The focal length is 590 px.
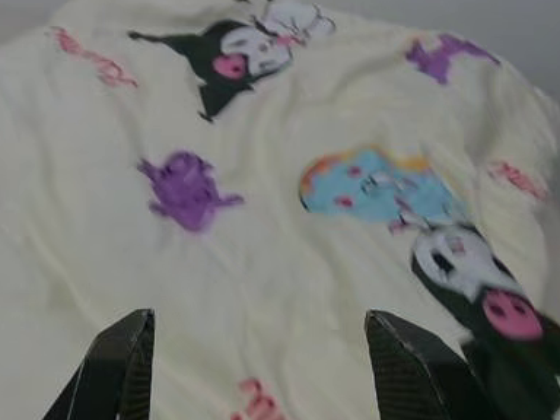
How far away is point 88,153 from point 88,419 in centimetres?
46.8

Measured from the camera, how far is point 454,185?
54.4cm

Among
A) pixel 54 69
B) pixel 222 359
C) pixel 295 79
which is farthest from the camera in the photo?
pixel 295 79

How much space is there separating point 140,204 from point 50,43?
29.2 centimetres

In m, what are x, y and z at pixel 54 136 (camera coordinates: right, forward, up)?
(-0.201, 0.517, 0.066)

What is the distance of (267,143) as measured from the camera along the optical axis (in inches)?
23.47

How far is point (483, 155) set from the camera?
0.618 meters

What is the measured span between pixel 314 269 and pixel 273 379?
0.319 feet

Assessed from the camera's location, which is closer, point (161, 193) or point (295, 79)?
point (161, 193)

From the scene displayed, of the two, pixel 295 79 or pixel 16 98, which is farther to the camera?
pixel 295 79

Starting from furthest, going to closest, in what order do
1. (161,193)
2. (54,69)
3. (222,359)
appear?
(54,69), (161,193), (222,359)

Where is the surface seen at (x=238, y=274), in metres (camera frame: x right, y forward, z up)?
(-0.031, 0.442, -0.049)

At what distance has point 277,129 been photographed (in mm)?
619

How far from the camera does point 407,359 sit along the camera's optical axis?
9.4 centimetres

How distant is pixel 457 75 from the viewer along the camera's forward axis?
0.690 metres

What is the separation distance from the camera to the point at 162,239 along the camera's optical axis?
452 mm

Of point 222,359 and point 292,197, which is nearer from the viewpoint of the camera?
point 222,359

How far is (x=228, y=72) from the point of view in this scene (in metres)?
0.705

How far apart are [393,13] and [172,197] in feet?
1.642

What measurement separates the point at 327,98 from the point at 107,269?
0.334 metres

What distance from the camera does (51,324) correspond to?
0.360 m

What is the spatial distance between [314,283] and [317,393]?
3.41 inches

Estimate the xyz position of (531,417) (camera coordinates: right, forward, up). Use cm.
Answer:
(13.9, 34.3, -11.6)
